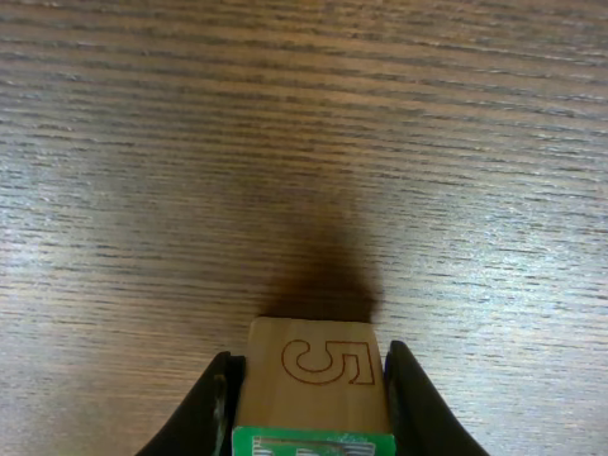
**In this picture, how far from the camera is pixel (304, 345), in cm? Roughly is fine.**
It's 9 centimetres away.

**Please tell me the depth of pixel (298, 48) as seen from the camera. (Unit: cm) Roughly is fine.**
Maybe 7 centimetres.

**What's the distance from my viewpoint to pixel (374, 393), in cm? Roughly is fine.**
Maybe 8 centimetres.

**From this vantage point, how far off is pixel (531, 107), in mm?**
Around 73 millimetres.

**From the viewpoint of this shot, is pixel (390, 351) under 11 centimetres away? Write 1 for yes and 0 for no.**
1

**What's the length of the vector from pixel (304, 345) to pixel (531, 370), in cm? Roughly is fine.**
I'd say 7 centimetres.

